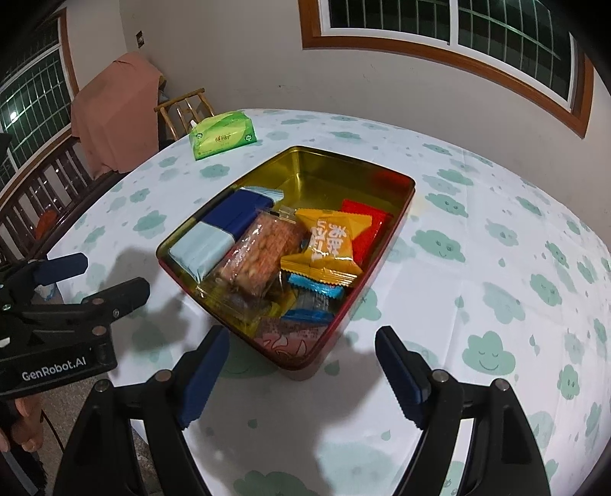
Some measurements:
[request] how far away is point (207, 89) from the camera in this shot
Use millimeters.
[reply] ~1336 mm.
[request] how far away is point (274, 110) from the camera in this shot
Use millimeters.
[reply] ~601 mm.
[request] how far away is point (350, 282) from the camera in this shot
Use millimeters.
[reply] ~174 mm.
